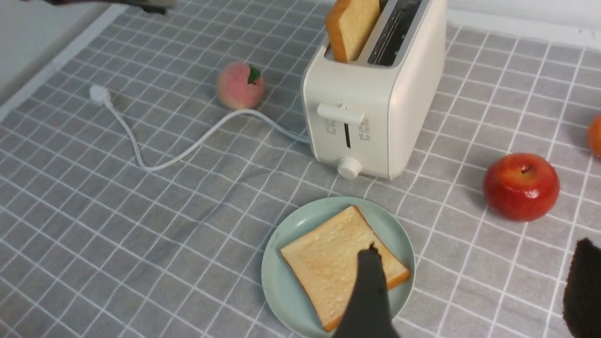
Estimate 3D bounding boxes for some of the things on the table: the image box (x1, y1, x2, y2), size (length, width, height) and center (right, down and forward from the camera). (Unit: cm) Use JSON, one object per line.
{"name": "red apple", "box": [483, 153, 560, 222], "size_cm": [7.1, 6.6, 7.0], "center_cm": [25.4, 3.1, 49.6]}

